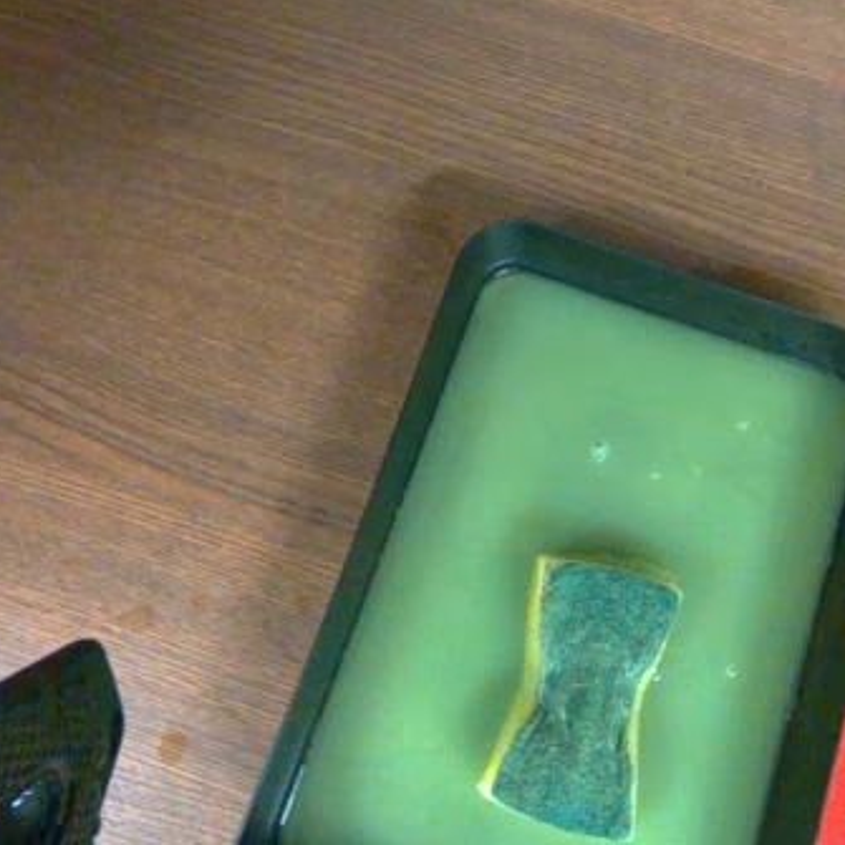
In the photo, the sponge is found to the right of the gripper.
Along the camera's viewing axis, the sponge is 11.6 inches out.
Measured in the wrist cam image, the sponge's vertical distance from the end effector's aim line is 7.1 inches down.
